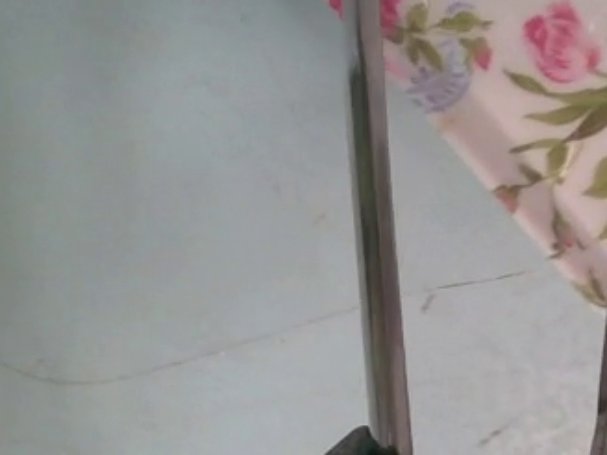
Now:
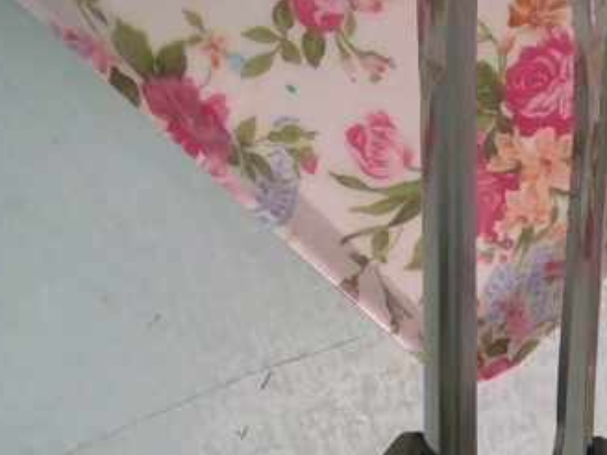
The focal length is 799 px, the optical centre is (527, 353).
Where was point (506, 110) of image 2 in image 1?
out of view
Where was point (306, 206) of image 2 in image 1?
[474, 104]
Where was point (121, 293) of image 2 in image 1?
[291, 184]
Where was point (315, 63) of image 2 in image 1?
out of view
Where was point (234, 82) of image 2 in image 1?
out of view
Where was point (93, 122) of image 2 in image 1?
[276, 1]
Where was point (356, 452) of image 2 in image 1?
[518, 407]
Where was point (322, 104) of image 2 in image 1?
out of view
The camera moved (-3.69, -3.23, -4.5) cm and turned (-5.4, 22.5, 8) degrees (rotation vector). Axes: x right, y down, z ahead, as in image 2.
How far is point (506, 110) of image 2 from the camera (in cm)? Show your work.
Same point in image 1: out of view, so can't triangulate
Depth: about 23.2 cm
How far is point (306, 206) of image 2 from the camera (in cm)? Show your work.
Same point in image 1: (474, 104)
Lens distortion: small
With the camera's turn undone = (474, 104) rotated by (5.4, -22.5, -8) degrees = (76, 16)
Shift in x = 76 - 306 = -230 px
Pixels from centre = 76 - 527 = -451 px
Depth = (focal length * move right - pixels from centre * move ahead) / shift = (799 * (-3.69) - (-451) * (-4.5)) / (-230) = (-2948.31 - 2029.5) / (-230) = -4977.81 / (-230) = 21.6 cm
